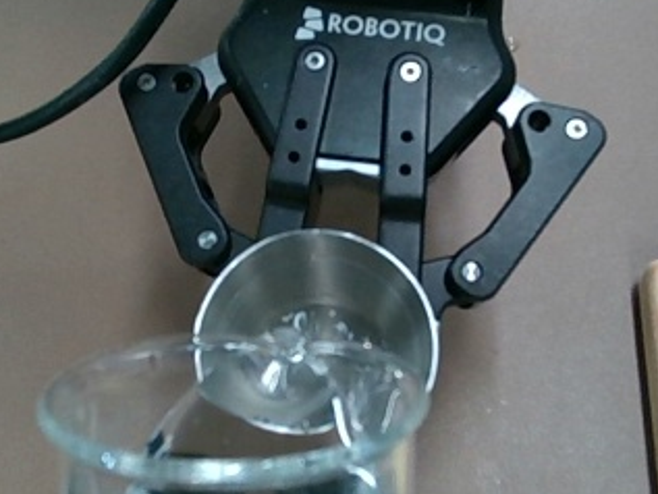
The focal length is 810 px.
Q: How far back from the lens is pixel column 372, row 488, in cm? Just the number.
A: 11.3
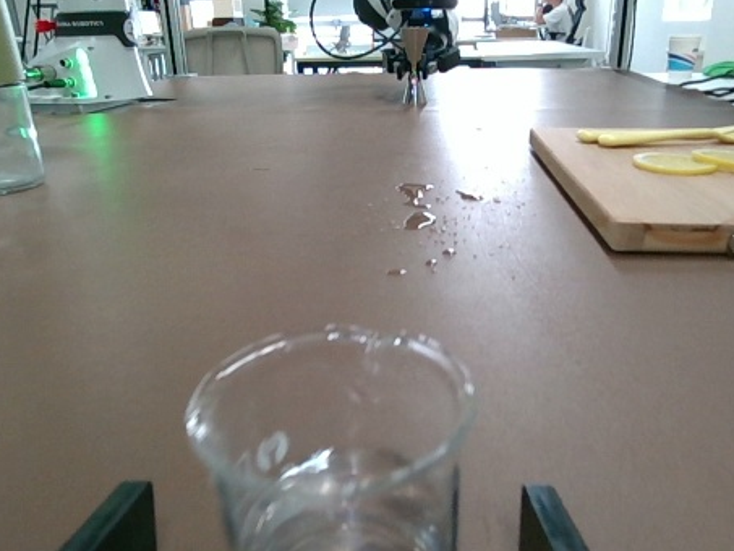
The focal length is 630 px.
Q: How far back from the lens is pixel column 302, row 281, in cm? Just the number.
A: 31.8
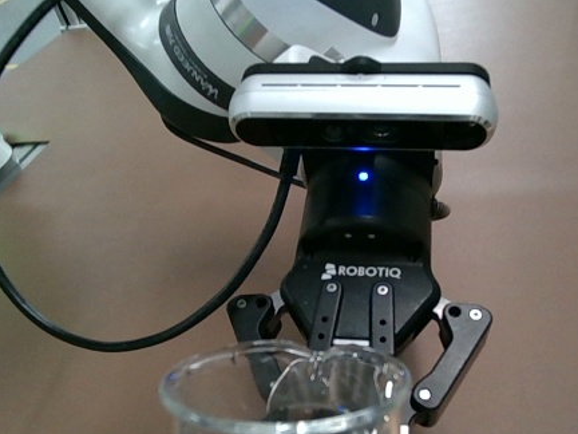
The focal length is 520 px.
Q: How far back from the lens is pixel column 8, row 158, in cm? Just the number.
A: 75.9
